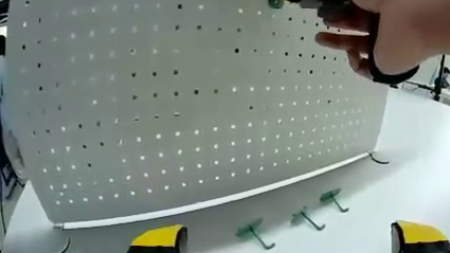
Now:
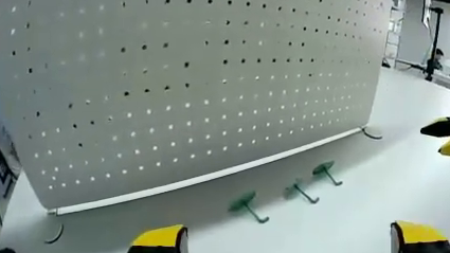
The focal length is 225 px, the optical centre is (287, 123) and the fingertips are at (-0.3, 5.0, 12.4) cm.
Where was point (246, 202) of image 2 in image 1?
[253, 228]
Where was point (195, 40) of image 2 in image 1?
[205, 68]
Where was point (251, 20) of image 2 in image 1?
[261, 49]
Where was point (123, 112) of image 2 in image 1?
[132, 136]
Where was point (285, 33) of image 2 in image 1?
[294, 61]
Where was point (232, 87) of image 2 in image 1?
[241, 114]
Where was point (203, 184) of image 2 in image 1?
[211, 209]
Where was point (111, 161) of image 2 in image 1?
[120, 182]
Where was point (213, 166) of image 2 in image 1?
[221, 191]
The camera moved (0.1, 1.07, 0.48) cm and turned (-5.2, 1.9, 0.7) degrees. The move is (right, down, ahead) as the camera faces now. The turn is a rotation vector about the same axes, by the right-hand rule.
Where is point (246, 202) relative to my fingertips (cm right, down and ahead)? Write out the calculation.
Match in image 1: (253, 228)
Lens distortion: too large to triangulate
Depth ≈ 29.3 cm
Right of the camera ≈ -5.7 cm
Down from the camera ≈ 10.9 cm
From the fingertips = (right, down, depth) - fingertips = (-5.7, 10.9, 29.3) - (-0.3, 5.0, 12.4) = (-5.4, 5.9, 16.9) cm
Would closing now pinch that exact spot? no
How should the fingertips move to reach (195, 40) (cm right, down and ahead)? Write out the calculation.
Match in image 1: (205, 68)
Lens distortion: too large to triangulate
Depth ≈ 23.7 cm
Right of the camera ≈ -11.0 cm
Down from the camera ≈ -9.8 cm
From the fingertips = (right, down, depth) - fingertips = (-11.0, -9.8, 23.7) - (-0.3, 5.0, 12.4) = (-10.7, -14.8, 11.3) cm
Would closing now pinch that exact spot? no
